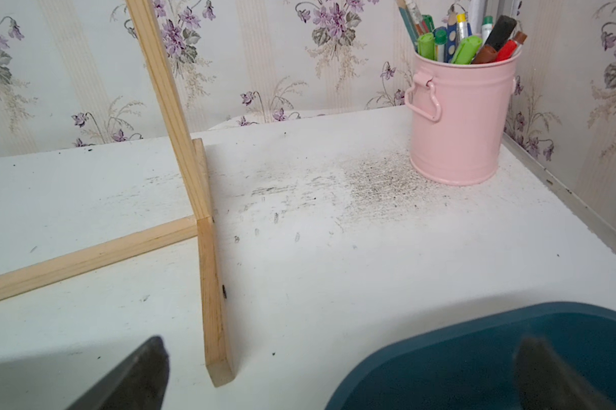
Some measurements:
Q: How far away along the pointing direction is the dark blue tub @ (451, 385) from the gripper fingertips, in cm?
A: That'd be 3.7 cm.
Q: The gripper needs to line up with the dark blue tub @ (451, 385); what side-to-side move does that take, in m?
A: Best guess: 0.053 m right.
